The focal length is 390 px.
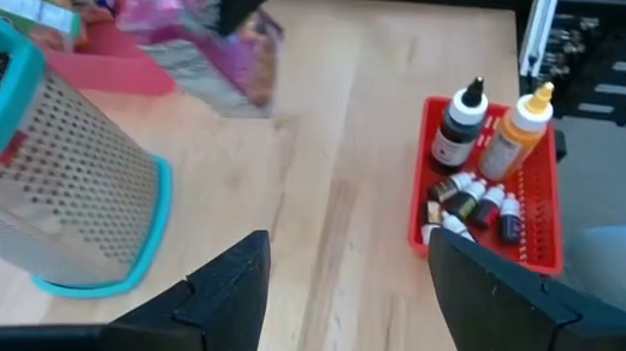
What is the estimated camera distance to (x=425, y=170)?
15.09 inches

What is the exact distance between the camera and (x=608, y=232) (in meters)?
0.679

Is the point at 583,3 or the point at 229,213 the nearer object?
the point at 229,213

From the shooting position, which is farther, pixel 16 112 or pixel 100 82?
pixel 100 82

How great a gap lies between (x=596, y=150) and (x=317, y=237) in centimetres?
129.3

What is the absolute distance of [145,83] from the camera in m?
0.448

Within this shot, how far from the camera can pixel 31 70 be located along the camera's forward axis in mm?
244

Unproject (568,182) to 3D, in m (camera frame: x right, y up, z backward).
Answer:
(0.802, -0.021, -1.217)

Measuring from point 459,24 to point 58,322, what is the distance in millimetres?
551

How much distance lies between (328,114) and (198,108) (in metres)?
0.152

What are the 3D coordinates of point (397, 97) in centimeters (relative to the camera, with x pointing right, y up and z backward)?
(9.6, 8.8, -44.0)

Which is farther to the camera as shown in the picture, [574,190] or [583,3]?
[574,190]

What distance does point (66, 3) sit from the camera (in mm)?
464

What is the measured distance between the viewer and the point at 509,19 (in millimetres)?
486

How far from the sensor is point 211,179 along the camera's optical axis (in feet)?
1.332

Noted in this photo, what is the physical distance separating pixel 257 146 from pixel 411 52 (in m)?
0.221

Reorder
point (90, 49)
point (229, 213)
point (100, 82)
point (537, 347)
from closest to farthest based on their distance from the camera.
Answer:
point (537, 347) → point (229, 213) → point (100, 82) → point (90, 49)

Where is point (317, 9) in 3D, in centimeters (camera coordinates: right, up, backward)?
(0.5, 22.4, -52.2)

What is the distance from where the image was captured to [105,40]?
0.520 meters

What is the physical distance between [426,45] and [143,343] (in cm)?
49.4

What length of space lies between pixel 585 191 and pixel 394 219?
1.126 m

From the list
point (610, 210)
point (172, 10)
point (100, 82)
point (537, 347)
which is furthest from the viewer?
point (610, 210)

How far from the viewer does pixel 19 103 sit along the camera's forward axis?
232 mm
